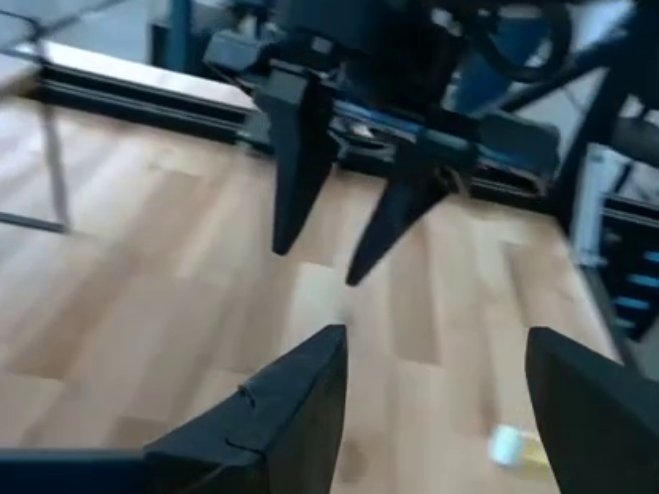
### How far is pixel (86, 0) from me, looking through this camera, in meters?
It's about 3.500 meters away.

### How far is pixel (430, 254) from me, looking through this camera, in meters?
It's about 0.545 meters away.

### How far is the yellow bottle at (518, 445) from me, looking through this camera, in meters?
It's about 0.352 meters away.

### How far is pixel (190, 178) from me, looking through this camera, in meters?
It's about 0.584 meters away.

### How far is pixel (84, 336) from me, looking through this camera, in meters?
It's about 0.393 meters away.

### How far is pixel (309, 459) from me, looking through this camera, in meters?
It's about 0.075 meters away.

